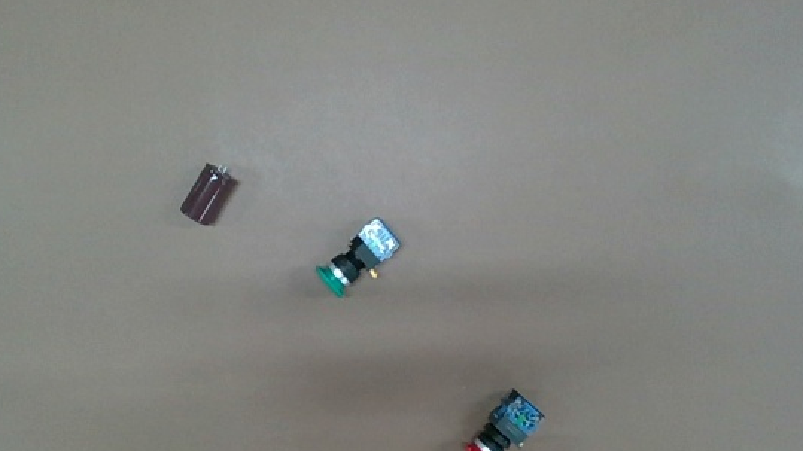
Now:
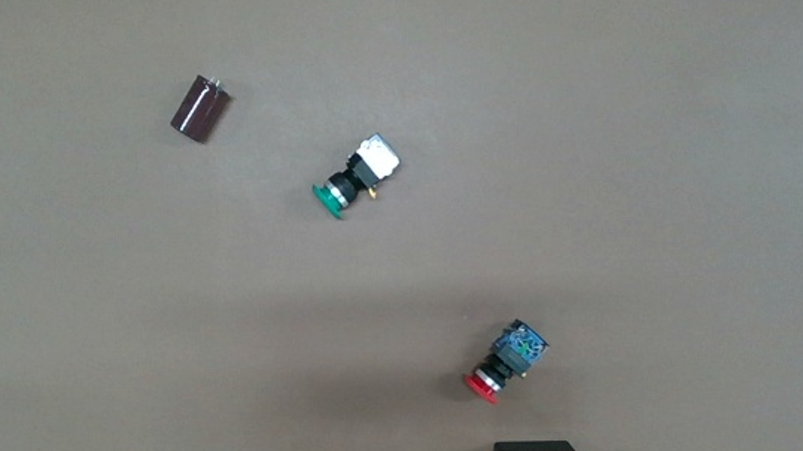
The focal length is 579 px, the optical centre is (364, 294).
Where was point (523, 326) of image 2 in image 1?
[520, 398]
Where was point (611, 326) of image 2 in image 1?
[605, 396]
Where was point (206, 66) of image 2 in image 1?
[214, 153]
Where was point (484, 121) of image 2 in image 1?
[481, 203]
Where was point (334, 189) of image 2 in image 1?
[336, 271]
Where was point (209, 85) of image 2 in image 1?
[216, 173]
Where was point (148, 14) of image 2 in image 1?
[158, 104]
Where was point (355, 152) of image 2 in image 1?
[357, 235]
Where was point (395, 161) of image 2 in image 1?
[395, 243]
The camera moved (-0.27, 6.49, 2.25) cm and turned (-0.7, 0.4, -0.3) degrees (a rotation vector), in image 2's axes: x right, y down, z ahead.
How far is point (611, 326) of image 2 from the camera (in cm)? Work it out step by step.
In image 1: (605, 396)
Lens distortion: small
Corrected for the turn = (605, 396) rotated by (0.7, -0.4, 0.3) degrees = (599, 390)
Shift in y = 390 - 326 = 64 px
Pixels from centre = 390 - 294 = 96 px
Depth = (focal length * move down - pixels from centre * move ahead) / shift = (579 * 6.49 - 96 * 2.25) / 64 = (3757.71 - 216) / 64 = 3541.71 / 64 = 55.3 cm
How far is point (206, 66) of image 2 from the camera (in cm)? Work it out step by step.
In image 1: (214, 153)
Lens distortion: small
Corrected for the turn = (214, 153) rotated by (0.7, -0.4, 0.3) degrees = (210, 144)
Shift in y = 144 - 66 = 78 px
Pixels from centre = 144 - 294 = -150 px
Depth = (focal length * move down - pixels from centre * move ahead) / shift = (579 * 6.49 - (-150) * 2.25) / 78 = (3757.71 - (-337.5)) / 78 = 4095.21 / 78 = 52.5 cm
